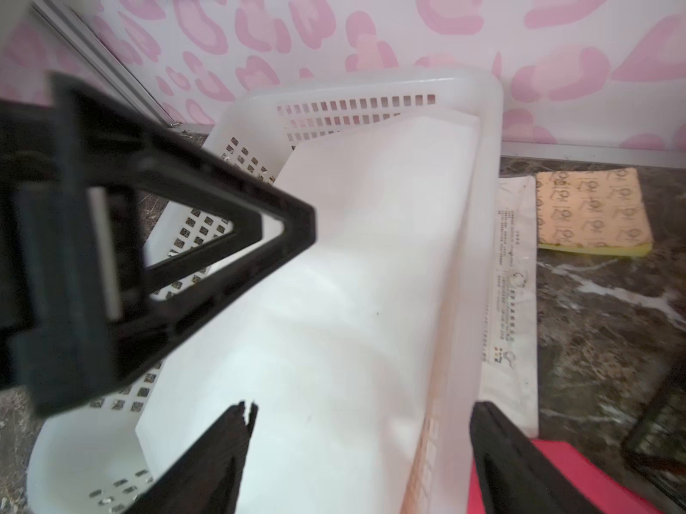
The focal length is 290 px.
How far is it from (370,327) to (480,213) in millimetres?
90

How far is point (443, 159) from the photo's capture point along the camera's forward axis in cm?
19.3

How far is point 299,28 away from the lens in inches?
12.73

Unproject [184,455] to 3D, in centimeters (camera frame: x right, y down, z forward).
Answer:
(-3.9, 4.6, 7.3)

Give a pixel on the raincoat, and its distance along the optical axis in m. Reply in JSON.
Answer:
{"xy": [512, 300], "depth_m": 0.231}

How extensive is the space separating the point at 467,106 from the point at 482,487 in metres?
0.241

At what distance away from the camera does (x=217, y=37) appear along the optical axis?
0.379 m

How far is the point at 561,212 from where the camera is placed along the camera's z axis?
0.251m

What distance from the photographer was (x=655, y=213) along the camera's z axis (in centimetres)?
23.2

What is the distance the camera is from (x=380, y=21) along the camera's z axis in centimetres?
28.4

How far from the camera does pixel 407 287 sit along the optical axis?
6.45 inches

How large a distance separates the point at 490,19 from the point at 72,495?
1.441ft

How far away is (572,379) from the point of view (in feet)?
0.671

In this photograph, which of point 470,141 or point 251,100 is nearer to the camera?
point 470,141

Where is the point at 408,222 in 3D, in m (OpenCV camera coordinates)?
(0.041, -0.020, 0.179)

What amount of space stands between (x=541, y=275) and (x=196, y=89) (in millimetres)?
544

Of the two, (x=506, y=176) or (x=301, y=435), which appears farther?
(x=506, y=176)

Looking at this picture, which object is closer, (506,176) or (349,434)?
(349,434)
